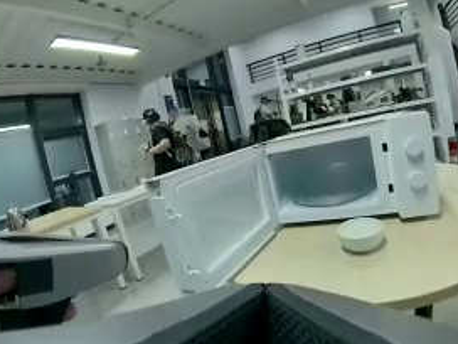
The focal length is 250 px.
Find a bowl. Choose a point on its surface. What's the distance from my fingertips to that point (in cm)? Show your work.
Where the fingertips would meet: pixel (252, 279), depth ≈ 10.7 cm
Bowl: pixel (364, 238), depth ≈ 48.5 cm
Forward = object depth − fingertip depth = 48.5 − 10.7 = 37.8 cm
Right of the fingertips ≈ 20.1 cm
Down from the fingertips ≈ 10.6 cm
Total distance = √(forward² + right² + down²) = √(37.8² + 20.1² + 10.6²) = 44.1 cm
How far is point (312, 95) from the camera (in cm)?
352.6
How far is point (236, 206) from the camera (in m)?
0.590
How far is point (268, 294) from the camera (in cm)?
10.1
